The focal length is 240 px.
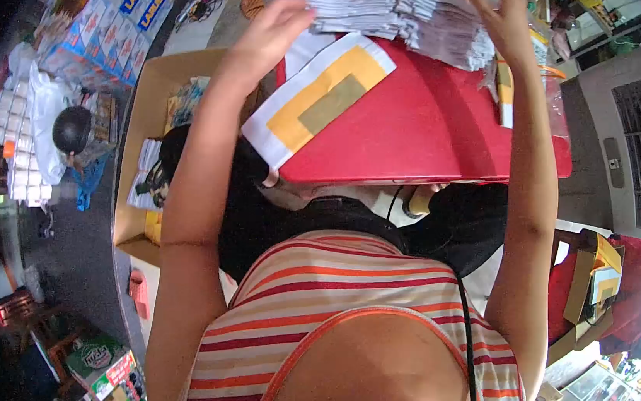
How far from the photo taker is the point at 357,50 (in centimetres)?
30.0

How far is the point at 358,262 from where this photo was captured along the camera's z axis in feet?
0.71

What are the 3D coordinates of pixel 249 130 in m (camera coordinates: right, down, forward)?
(-0.105, -0.101, 0.326)

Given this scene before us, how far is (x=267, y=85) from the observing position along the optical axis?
445 millimetres

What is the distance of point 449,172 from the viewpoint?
330 mm

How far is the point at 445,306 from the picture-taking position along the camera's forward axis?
189mm

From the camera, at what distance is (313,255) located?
0.701 ft

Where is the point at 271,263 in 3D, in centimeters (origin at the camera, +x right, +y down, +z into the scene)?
(-4.6, 5.8, 21.0)

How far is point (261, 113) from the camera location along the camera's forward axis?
32.2 cm

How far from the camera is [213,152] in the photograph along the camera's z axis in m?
0.21

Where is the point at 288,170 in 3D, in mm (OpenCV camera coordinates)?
(-46, -42, 337)

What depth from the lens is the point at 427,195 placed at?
2.380ft

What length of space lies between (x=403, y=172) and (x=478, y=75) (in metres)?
0.24
